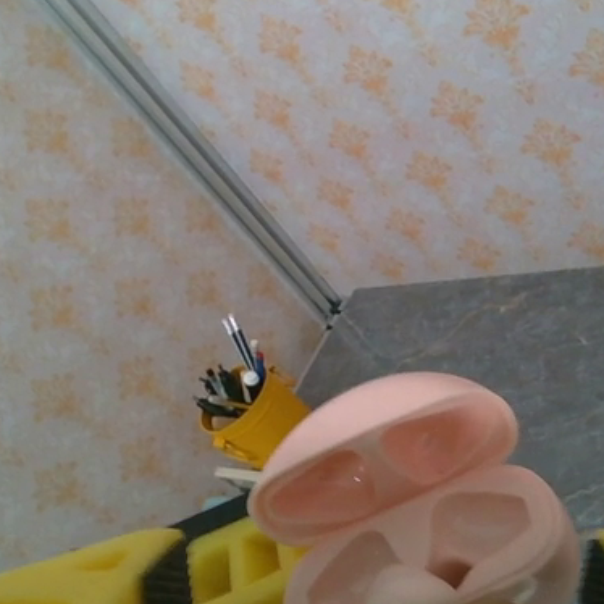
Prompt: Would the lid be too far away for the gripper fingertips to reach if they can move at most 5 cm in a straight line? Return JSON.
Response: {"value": false}

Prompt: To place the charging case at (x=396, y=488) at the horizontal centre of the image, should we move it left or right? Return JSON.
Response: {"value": "left"}

